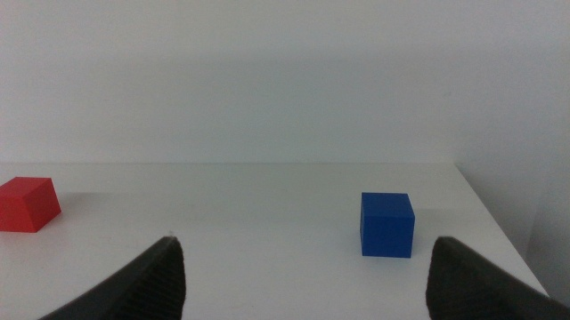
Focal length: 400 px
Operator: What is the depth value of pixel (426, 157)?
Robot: 0.65 m
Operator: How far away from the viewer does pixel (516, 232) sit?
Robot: 0.68 m
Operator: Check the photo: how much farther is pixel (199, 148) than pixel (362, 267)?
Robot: 0.26 m
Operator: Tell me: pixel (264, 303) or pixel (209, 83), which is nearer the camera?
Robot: pixel (264, 303)
